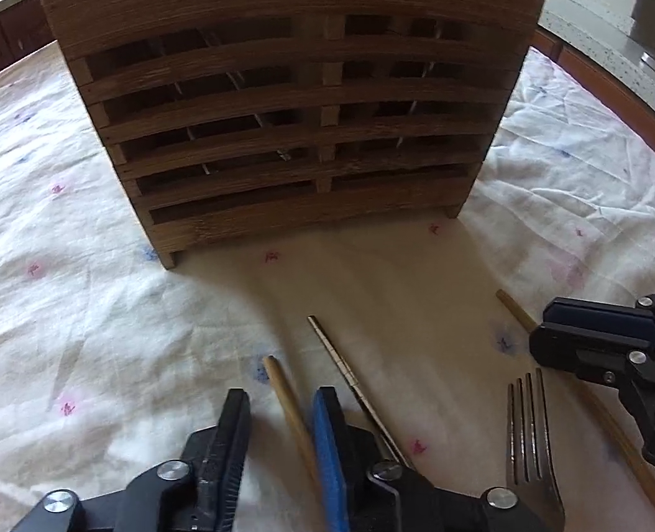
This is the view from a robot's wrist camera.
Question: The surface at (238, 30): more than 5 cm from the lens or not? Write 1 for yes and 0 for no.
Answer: 1

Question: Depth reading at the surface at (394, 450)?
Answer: 11.5 cm

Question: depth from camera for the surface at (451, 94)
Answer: 12.0 cm

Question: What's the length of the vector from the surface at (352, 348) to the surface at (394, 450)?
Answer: 4.0 cm

